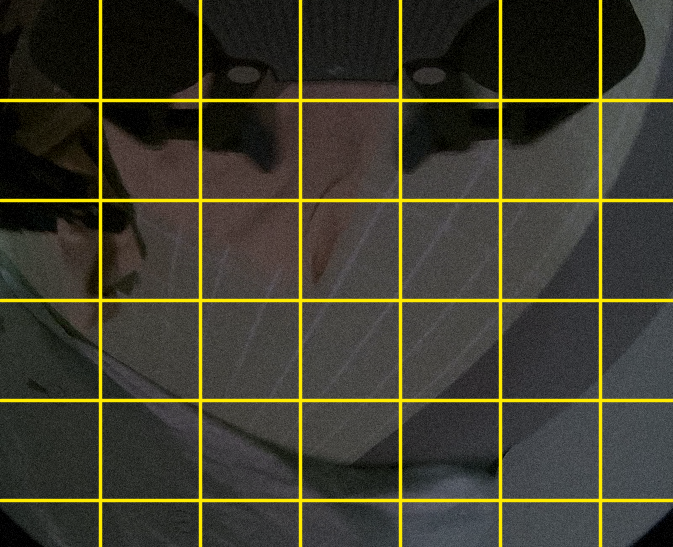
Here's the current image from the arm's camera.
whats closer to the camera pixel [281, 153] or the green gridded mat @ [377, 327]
Pixel [281, 153].
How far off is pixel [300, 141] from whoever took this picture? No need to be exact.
16 cm.
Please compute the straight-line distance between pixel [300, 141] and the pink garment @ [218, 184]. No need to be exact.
6 cm.
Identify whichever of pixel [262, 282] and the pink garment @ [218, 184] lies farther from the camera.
Pixel [262, 282].
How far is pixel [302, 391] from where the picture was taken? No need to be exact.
25 cm.
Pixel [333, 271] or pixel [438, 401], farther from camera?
Pixel [438, 401].
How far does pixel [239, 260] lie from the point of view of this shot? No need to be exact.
20 cm.
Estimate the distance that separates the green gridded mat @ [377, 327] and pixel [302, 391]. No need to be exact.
10 cm.
